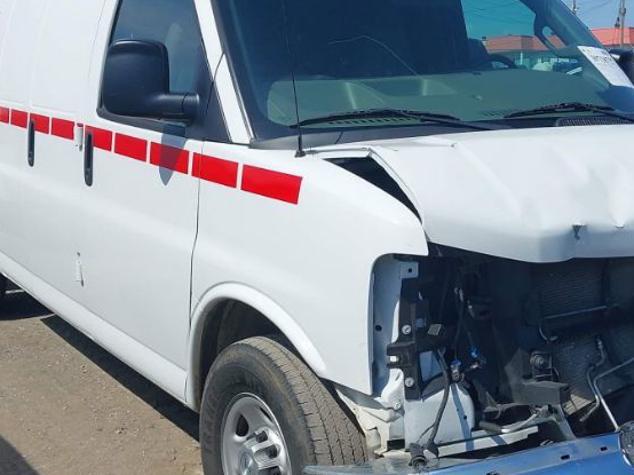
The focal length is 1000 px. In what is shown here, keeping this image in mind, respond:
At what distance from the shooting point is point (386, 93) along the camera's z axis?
12.6ft

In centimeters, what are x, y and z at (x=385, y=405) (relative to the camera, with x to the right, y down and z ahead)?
(20, 50, 299)

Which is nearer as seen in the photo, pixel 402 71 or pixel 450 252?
pixel 450 252

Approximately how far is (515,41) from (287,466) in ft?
7.48

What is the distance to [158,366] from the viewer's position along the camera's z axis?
4.28 metres

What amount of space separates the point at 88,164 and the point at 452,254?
227 cm

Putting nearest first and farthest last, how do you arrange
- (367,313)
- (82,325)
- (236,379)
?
(367,313)
(236,379)
(82,325)

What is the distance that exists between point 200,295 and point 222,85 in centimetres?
79

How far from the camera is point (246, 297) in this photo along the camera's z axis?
11.5 ft

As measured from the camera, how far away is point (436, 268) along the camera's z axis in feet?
10.0

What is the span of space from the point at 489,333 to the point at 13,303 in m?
5.47

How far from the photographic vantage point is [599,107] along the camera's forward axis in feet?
13.7

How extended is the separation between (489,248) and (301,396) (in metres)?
0.82

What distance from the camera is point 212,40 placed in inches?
150

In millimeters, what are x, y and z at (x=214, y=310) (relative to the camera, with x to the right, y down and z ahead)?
(-387, 277, 3811)

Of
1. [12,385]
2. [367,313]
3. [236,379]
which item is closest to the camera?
[367,313]

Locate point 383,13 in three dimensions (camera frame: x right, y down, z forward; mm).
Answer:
(280, -933, 4177)

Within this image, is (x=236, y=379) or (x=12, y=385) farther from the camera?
(x=12, y=385)

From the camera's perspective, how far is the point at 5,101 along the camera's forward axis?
5.84 metres

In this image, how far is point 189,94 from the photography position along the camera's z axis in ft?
12.4

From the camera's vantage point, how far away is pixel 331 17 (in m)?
4.02

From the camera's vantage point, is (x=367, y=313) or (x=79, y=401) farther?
(x=79, y=401)

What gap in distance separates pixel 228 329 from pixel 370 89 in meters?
1.07
